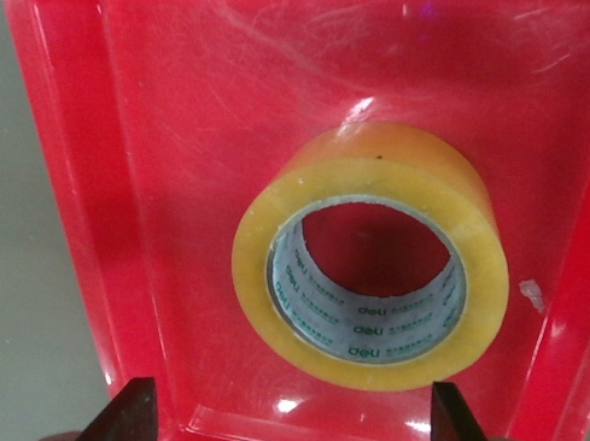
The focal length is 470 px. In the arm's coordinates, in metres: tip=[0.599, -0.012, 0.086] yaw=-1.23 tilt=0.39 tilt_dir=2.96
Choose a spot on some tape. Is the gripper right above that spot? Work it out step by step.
Tape: at (354, 340)
Spot straight below the gripper: (339, 264)
Offset right in the picture ~ 0.012 m
Offset up in the picture ~ -0.019 m
Picture right, in the arm's axes = (cos(yaw), sin(yaw)) = (cos(-1.23), sin(-1.23)) = (0.334, -0.942)
Picture up, in the arm's axes = (-sin(yaw), cos(yaw)) = (0.942, 0.334)
Move = offset right * picture right + offset up * picture up = 0.012 * (0.334, -0.942) + (-0.019) * (0.942, 0.334) = (-0.014, -0.018) m
Goal = tip + move = (0.599, -0.012) + (-0.014, -0.018) = (0.585, -0.030) m
Length of the move = sqrt((-0.014)**2 + (-0.018)**2) = 0.023 m
Lined up (within 0.02 m)? 0.023 >= 0.02, so no
